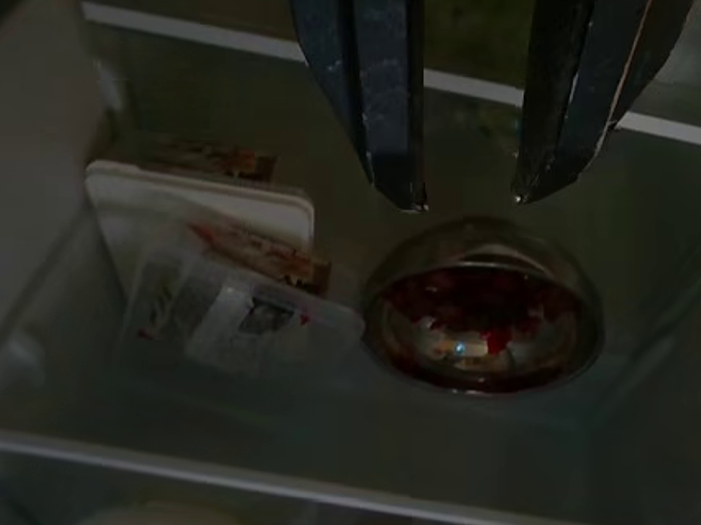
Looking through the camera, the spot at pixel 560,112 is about 7.7 cm away.
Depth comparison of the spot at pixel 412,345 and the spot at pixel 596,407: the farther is the spot at pixel 596,407.
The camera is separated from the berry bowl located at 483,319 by 49.6 cm.
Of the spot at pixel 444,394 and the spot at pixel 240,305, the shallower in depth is the spot at pixel 240,305.
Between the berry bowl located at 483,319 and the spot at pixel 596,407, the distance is 17.6 cm.
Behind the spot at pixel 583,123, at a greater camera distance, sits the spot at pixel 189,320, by 39.6 cm.
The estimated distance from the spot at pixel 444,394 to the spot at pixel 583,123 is 50.1 cm.
